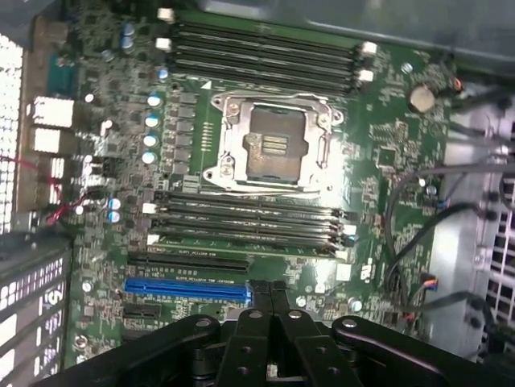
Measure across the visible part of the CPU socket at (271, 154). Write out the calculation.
Real span ≈ 7.5 cm
Opposite edges: (270, 193), (275, 95)
Apparent span = sqrt((275 - 270)^2 + (193 - 95)^2) = 98 px
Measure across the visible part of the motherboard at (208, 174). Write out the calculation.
Real span ≈ 28.9 cm
Opposite edges: (75, 183), (442, 160)
Apparent span = sqrt((442 - 75)^2 + (183 - 160)^2) = 368 px
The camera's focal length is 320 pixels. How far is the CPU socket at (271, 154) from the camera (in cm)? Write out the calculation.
Depth = focal length * real span / apparent span = 320 * 7.5 / 98 = 24.5 cm
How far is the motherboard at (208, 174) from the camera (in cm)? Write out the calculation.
Depth = focal length * real span / apparent span = 320 * 28.9 / 368 = 25.1 cm
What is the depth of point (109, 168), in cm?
22.6
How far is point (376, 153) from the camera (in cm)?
25.4
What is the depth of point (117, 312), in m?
0.24
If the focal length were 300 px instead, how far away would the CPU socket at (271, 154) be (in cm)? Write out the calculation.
Depth = focal length * real span / apparent span = 300 * 7.5 / 98 = 23.0 cm
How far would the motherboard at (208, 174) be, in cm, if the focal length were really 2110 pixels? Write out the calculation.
Depth = focal length * real span / apparent span = 2110 * 28.9 / 368 = 165.7 cm
